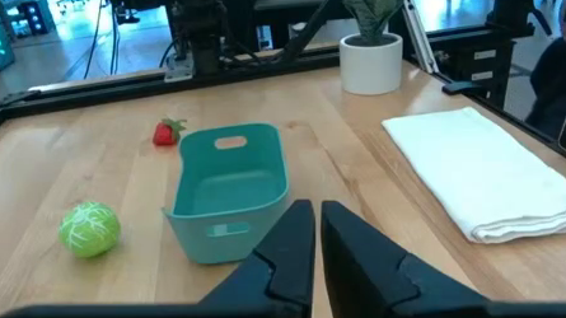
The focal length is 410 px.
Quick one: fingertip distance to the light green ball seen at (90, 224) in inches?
Close to 12.1 in.

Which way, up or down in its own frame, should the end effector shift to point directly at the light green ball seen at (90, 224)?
The gripper should go down.

